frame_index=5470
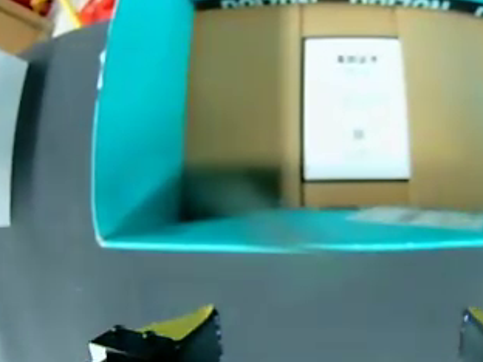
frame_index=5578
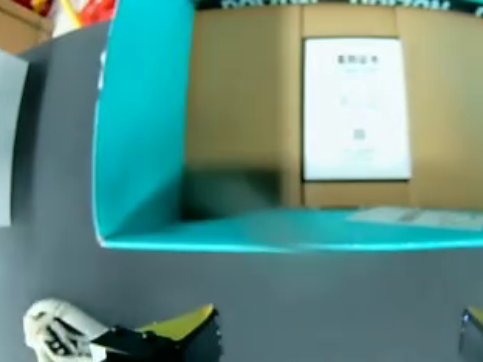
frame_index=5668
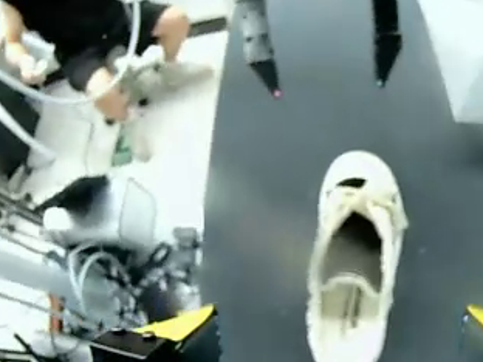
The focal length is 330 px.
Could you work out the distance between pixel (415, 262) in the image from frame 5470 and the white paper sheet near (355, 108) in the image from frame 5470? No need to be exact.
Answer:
About 0.18 m
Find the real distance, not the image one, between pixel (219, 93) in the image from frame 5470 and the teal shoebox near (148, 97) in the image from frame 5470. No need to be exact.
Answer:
About 0.09 m
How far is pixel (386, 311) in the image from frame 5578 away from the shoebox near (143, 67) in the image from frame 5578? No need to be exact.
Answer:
About 0.36 m
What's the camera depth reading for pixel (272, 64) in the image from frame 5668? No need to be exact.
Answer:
About 0.26 m
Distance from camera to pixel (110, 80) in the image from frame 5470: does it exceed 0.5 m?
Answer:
No
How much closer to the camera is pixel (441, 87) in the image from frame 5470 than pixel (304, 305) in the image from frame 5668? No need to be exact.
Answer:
0.06 m
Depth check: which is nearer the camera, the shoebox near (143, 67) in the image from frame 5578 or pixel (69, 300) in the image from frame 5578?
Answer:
The shoebox near (143, 67) in the image from frame 5578
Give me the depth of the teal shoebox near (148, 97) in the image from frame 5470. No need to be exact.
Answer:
About 0.31 m
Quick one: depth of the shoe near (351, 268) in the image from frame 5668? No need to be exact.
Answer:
About 0.30 m
